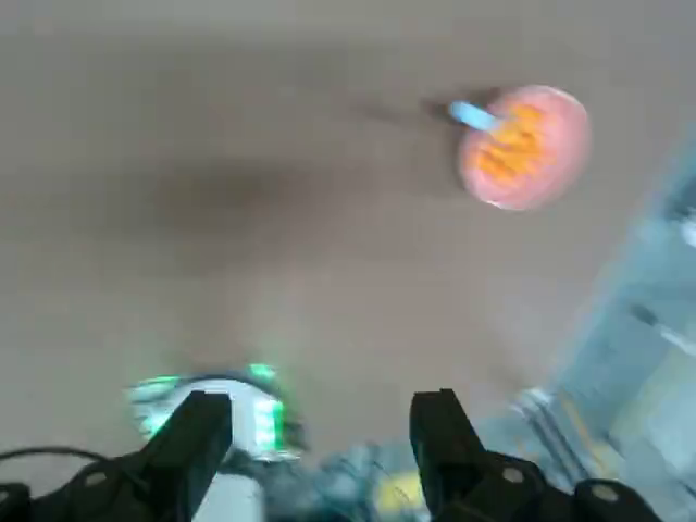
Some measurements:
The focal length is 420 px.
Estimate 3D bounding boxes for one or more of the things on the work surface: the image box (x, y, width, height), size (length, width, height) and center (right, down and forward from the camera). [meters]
pink bowl: [458, 86, 133, 124], [0.177, 0.134, 0.051], [0.222, -0.137, 0.486] m

